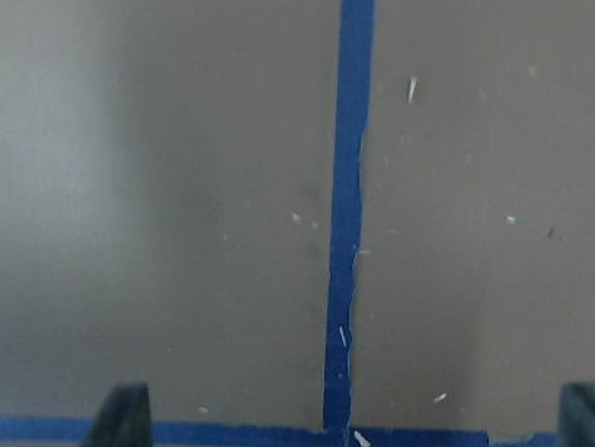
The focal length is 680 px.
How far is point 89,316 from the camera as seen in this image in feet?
0.765

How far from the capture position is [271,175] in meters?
0.215

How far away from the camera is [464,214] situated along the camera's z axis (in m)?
0.216

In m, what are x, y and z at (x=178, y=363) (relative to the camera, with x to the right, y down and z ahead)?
(-0.042, 0.049, 0.237)

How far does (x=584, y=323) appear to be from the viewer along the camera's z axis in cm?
22.7

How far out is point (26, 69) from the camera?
0.208m

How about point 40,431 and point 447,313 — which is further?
point 40,431

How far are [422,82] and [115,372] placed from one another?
143mm

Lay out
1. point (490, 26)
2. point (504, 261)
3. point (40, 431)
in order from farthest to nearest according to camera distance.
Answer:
point (40, 431)
point (504, 261)
point (490, 26)

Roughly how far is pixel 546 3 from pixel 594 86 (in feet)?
0.095

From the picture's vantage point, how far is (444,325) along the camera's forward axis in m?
0.229

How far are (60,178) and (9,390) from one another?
3.27 inches

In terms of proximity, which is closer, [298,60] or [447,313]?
[298,60]

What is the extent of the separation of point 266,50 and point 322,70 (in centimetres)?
1.8

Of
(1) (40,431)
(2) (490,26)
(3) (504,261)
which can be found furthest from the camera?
(1) (40,431)

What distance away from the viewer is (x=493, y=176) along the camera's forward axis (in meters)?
0.212

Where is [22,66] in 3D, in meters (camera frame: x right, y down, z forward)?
(-0.084, -0.048, 0.208)

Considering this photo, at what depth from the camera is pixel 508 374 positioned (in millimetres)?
234

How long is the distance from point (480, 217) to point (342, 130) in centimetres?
5.3

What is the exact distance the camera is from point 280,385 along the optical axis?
239 mm

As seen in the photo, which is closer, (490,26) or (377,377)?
(490,26)

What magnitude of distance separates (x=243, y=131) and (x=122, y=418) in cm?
10.7

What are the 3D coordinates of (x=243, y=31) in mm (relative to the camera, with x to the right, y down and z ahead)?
(-16, -57, 202)
